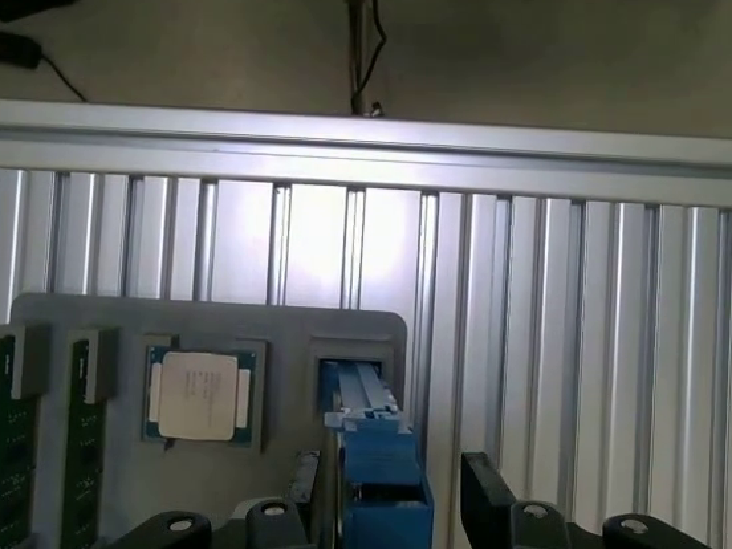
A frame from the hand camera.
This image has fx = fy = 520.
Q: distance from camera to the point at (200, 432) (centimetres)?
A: 25.1 centimetres
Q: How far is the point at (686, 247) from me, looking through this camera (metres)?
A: 0.283 metres
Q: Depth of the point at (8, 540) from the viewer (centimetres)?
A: 24.4 centimetres
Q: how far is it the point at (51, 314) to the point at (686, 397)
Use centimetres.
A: 33.6 centimetres
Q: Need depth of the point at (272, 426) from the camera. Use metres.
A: 0.265 metres
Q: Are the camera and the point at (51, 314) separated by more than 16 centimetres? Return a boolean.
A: True
